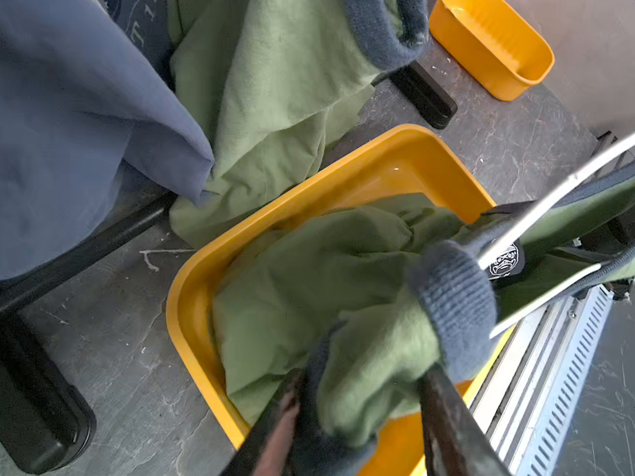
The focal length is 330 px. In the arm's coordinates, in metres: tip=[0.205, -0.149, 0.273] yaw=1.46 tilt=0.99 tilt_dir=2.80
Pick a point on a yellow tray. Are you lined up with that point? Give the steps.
Yellow tray: at (405, 162)
Spot straight below the gripper: (364, 387)
Error right in the image ≈ 0.142 m
Error up in the image ≈ 0.257 m
Image right, in the arm's axes = (cos(yaw), sin(yaw)) = (cos(1.46), sin(1.46)) = (0.111, 0.994)
Image up, in the arm's axes = (-sin(yaw), cos(yaw)) = (-0.994, 0.111)
Move = error right × image right + error up × image up = 0.142 × (0.111, 0.994) + 0.257 × (-0.994, 0.111) = (-0.240, 0.170) m
Goal = tip + move = (0.205, -0.149) + (-0.240, 0.170) = (-0.035, 0.021) m
Distance to move = √((-0.240)² + 0.170²) = 0.294 m
Lined up (within 0.02 m)? 0.294 ≥ 0.02, so no
